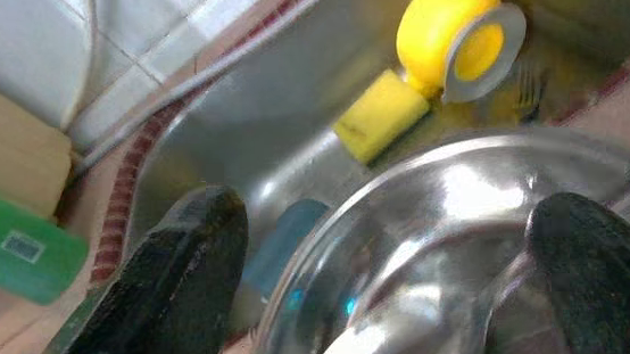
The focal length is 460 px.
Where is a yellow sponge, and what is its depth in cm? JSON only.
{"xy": [390, 107], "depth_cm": 45.3}
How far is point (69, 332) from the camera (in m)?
0.060
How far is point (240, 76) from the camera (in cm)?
45.0
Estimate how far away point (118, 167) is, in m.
0.437
